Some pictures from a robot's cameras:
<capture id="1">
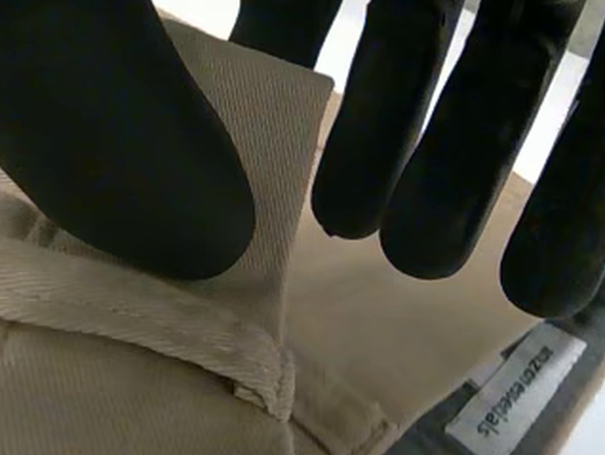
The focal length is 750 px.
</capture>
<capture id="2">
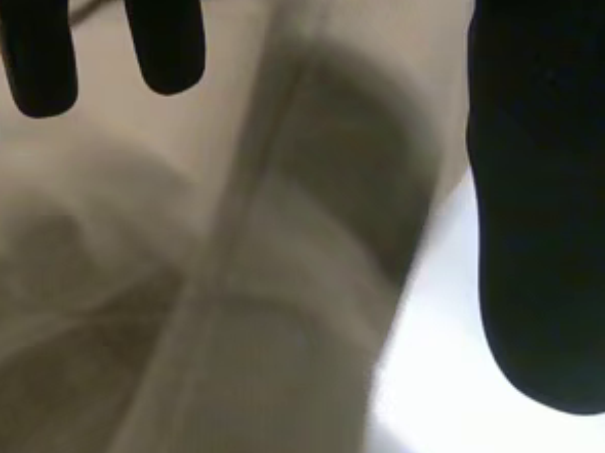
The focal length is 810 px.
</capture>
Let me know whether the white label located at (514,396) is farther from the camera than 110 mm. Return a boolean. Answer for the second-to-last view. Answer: true
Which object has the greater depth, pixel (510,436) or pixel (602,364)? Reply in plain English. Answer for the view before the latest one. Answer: That's pixel (602,364).
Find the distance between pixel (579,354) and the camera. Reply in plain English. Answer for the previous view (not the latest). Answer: About 236 mm.
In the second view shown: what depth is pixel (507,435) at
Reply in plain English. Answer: I'd estimate 323 mm.
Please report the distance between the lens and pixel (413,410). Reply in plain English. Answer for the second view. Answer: Around 324 mm.
